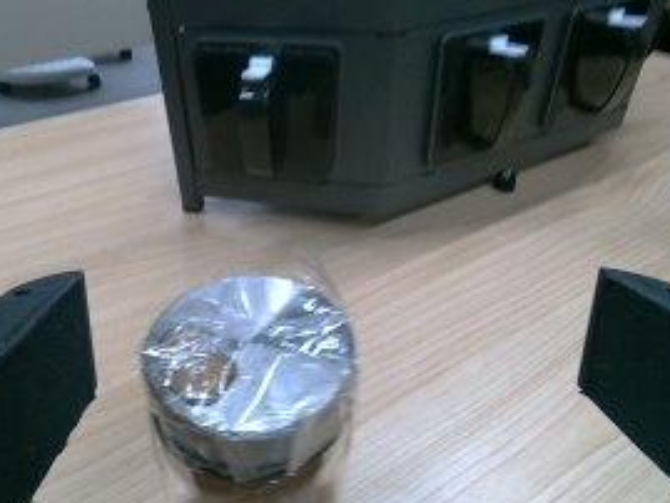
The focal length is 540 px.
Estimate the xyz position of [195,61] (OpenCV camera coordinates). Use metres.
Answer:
(-0.088, -0.120, 0.336)

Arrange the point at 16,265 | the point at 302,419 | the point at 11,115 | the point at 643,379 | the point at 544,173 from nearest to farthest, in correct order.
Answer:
the point at 643,379, the point at 302,419, the point at 16,265, the point at 544,173, the point at 11,115

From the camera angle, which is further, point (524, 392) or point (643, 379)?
point (524, 392)

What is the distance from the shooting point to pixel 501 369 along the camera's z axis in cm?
29.6

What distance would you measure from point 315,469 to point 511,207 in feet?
1.055

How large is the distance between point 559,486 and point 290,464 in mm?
150

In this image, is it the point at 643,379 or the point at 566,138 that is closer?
the point at 643,379

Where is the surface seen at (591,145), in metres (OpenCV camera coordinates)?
(0.234, -0.097, 0.527)

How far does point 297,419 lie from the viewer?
0.142 m

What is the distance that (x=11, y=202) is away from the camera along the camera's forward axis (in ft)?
1.305

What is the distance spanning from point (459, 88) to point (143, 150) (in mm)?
278

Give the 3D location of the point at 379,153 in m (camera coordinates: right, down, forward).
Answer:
(0.027, -0.062, 0.347)

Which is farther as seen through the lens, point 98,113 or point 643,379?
point 98,113

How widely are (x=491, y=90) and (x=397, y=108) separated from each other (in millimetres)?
71

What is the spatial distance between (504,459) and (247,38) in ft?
0.874

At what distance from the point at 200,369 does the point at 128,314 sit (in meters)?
0.177

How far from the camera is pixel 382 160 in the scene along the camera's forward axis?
0.349 meters

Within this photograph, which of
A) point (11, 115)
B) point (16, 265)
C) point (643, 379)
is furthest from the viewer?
point (11, 115)

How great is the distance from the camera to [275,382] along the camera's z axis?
0.150 metres

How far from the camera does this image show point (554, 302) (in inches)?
13.51

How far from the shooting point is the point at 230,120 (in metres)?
0.350

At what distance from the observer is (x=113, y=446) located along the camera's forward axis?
238 mm

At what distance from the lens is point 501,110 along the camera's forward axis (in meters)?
0.371
